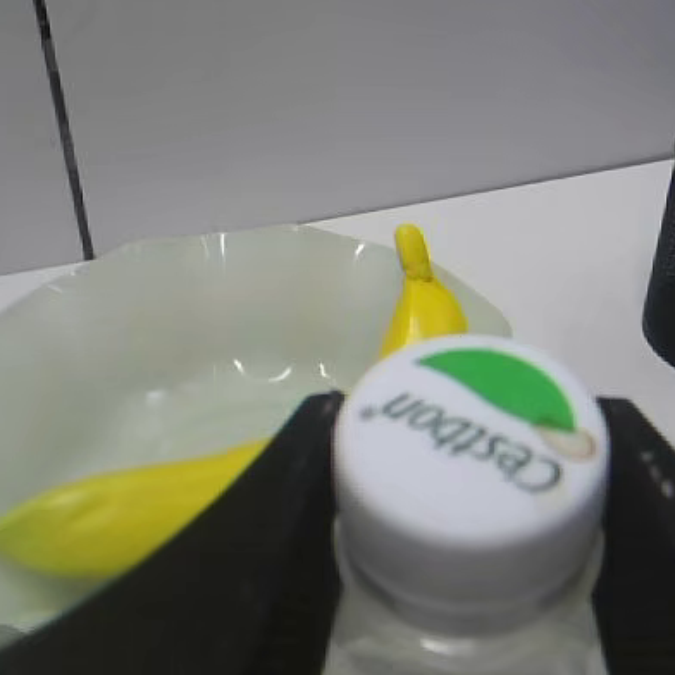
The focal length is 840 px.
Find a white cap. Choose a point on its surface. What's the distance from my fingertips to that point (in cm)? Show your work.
Where the fingertips would meet: pixel (466, 481), depth ≈ 12.0 cm
White cap: pixel (472, 443), depth ≈ 9.3 cm
Forward = object depth - fingertip depth = 9.3 - 12.0 = -2.7 cm
Right of the fingertips ≈ 0.0 cm
Down from the fingertips ≈ -1.2 cm
Straight-line distance = √(forward² + right² + down²) = √((-2.7)² + 0.0² + (-1.2)²) = 3.0 cm
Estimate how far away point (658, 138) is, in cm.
58.1
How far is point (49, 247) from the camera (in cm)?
44.5
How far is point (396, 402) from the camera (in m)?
0.099
